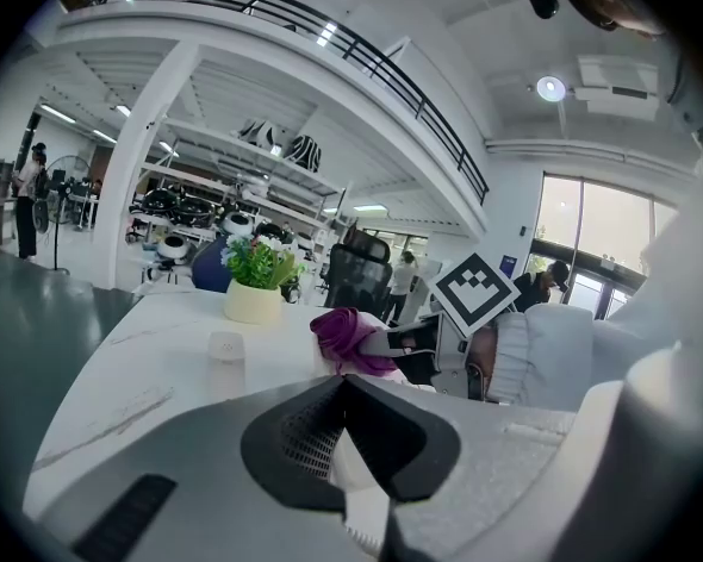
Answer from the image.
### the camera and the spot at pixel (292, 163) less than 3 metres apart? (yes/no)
Yes.

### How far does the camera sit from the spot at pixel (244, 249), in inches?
~13.5 inches.

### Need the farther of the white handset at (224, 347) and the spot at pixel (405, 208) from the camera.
The spot at pixel (405, 208).

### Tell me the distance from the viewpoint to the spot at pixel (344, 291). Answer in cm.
~121.3 centimetres.

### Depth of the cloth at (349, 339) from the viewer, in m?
~0.219 metres.

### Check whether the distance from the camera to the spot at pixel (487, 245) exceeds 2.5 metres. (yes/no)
Yes.

